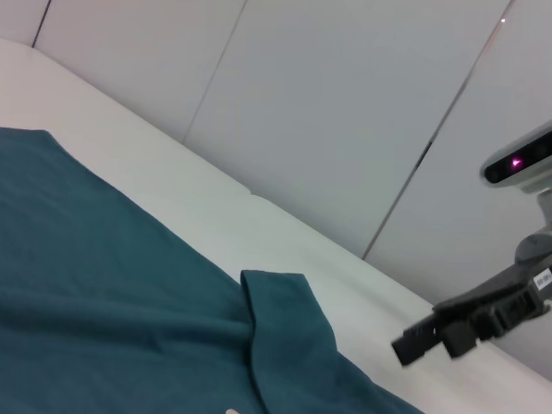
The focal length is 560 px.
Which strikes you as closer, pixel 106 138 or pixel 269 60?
pixel 106 138

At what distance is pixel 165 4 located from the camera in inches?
39.70

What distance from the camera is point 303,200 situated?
3.006 ft

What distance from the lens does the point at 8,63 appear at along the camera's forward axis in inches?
35.59

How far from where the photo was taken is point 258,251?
2.134 feet

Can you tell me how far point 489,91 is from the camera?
794 mm

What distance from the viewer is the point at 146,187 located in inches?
26.41

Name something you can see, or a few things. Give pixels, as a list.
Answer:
- glowing pink light [516, 163]

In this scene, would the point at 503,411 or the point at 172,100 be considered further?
the point at 172,100

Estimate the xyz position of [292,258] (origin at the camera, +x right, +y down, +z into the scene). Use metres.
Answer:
(0.020, 0.063, 0.689)

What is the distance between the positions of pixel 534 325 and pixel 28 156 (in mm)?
670

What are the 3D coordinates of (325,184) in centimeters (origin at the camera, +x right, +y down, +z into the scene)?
(7.8, -3.6, 90.1)

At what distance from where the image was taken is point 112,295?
404 millimetres

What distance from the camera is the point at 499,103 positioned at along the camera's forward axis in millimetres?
789

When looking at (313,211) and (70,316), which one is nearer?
(70,316)

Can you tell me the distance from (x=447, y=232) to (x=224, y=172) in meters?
0.383

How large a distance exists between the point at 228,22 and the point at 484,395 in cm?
69.6

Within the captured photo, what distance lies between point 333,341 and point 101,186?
0.292 meters
